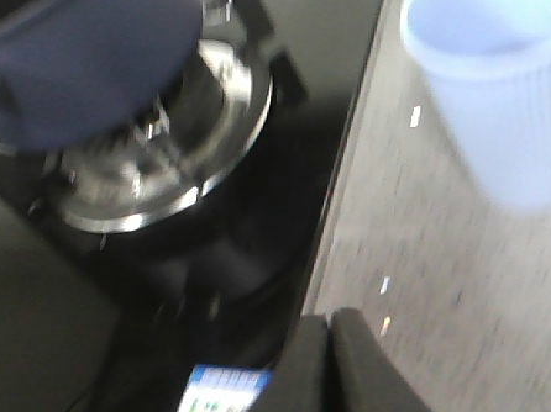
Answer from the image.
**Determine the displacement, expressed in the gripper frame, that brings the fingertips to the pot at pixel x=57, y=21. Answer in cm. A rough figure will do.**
Left 13 centimetres / up 4 centimetres / forward 21 centimetres.

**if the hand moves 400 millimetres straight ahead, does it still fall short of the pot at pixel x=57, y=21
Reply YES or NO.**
NO.

